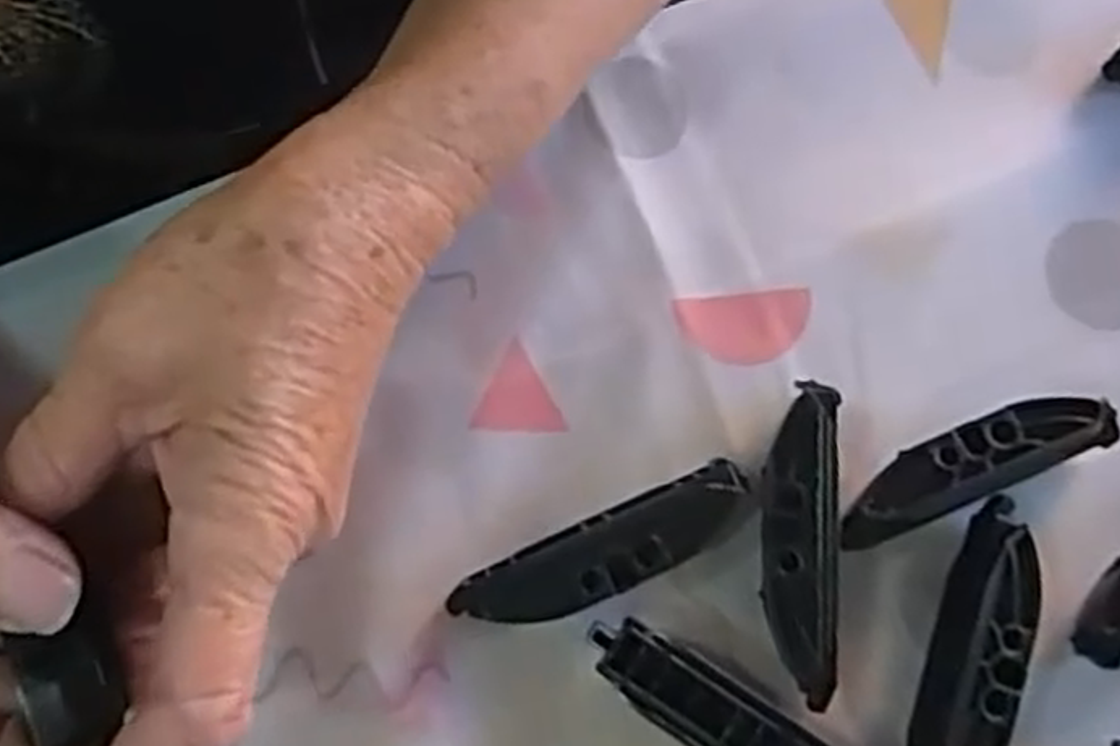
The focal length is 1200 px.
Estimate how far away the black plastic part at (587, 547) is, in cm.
31.4
